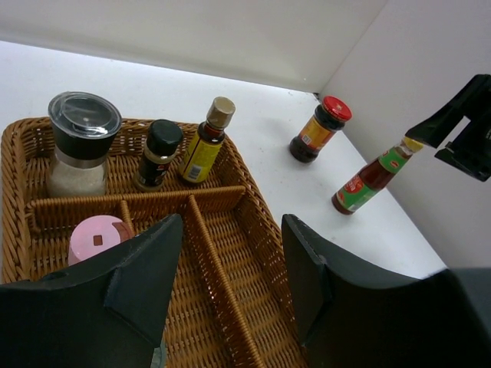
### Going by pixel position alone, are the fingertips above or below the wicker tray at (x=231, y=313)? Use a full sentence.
In the photo, the fingertips are above the wicker tray at (x=231, y=313).

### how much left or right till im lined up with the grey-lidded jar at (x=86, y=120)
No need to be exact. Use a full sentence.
The TCP must translate sideways to align with the grey-lidded jar at (x=86, y=120), by 5 inches left.

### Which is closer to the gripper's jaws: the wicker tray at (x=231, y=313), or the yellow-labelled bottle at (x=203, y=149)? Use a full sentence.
Of the two candidates, the wicker tray at (x=231, y=313) and the yellow-labelled bottle at (x=203, y=149), the one nearest the TCP is the wicker tray.

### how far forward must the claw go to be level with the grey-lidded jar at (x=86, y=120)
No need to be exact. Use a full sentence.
Only counting the approach direction, the grey-lidded jar at (x=86, y=120) is forward of the fingertip plane by 6 inches.

